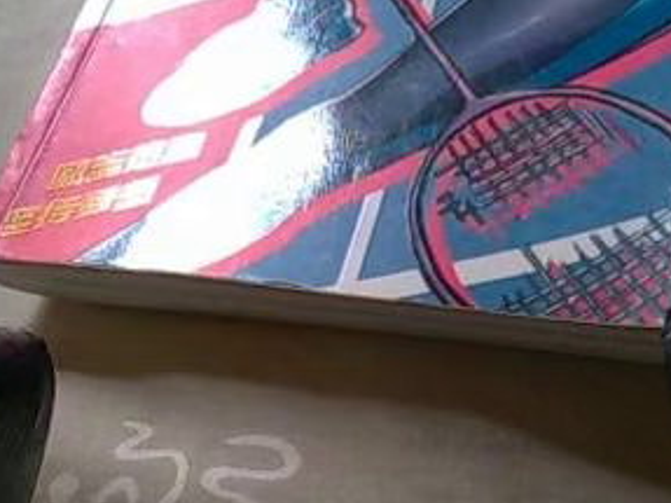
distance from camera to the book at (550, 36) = 5.7 inches
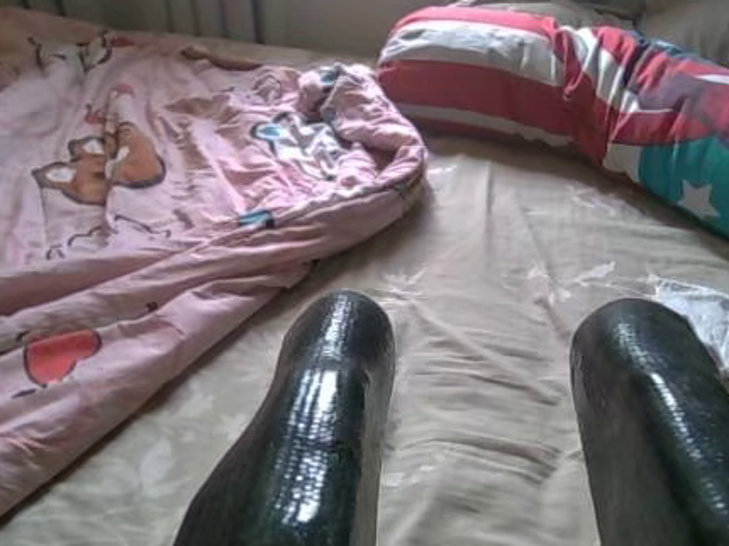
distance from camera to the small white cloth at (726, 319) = 28.0 inches
